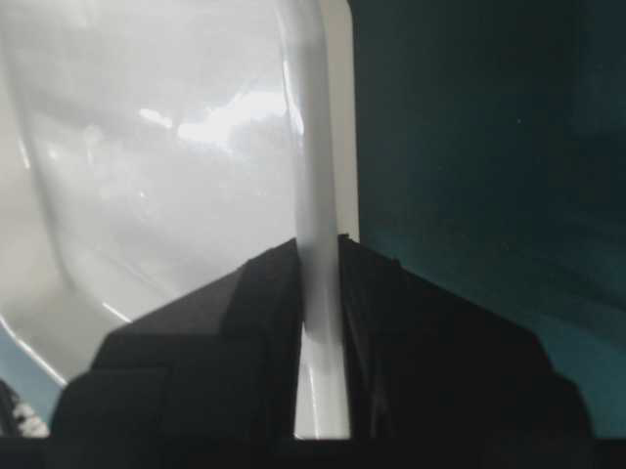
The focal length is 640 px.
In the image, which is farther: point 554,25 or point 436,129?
point 436,129

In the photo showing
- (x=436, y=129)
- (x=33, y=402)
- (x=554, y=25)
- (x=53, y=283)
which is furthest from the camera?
(x=33, y=402)

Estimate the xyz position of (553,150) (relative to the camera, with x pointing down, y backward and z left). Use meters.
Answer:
(-0.019, -0.132, -0.051)

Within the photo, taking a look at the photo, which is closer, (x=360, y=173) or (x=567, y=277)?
(x=567, y=277)

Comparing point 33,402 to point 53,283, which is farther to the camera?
point 33,402

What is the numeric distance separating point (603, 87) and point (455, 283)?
0.06 meters

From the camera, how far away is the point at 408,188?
0.536 ft

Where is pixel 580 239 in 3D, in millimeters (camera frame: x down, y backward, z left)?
(-1, -136, -58)

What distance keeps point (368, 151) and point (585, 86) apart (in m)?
0.06

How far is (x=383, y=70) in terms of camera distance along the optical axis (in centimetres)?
15.5

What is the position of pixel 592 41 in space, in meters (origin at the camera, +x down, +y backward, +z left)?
(-0.038, -0.119, -0.053)

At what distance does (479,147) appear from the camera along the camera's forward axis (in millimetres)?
144

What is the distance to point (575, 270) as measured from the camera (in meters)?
0.14

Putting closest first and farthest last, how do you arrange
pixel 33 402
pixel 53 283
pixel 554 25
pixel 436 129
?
pixel 554 25, pixel 436 129, pixel 53 283, pixel 33 402

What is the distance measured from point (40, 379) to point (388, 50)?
17.79 inches

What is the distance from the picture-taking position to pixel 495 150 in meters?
0.14

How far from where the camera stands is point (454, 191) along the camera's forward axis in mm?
154

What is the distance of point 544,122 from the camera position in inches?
5.18

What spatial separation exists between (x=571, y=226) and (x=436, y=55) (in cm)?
4.8

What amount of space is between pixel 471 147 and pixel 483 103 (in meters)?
0.01

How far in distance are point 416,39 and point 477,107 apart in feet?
0.07

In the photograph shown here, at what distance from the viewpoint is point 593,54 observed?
12.0cm

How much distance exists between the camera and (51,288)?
36.7cm
